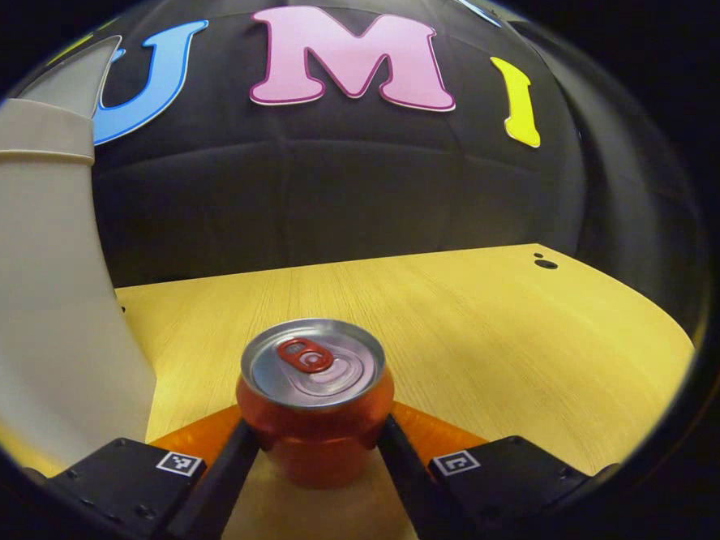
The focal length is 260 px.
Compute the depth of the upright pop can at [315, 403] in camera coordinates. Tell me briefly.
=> About 7.9 cm from the camera.
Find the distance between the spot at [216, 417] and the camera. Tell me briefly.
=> Estimated at 9.4 cm.
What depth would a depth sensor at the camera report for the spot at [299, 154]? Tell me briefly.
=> 36.9 cm from the camera.
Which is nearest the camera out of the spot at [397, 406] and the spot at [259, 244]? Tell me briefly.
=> The nearer one is the spot at [397, 406].
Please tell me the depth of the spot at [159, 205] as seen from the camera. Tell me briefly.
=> Maybe 33.7 cm.
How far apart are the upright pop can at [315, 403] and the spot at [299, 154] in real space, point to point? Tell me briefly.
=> Around 40.0 cm.
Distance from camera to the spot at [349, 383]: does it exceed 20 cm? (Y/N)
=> N.
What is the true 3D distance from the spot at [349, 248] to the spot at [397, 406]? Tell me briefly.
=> It comes to 39.5 cm.
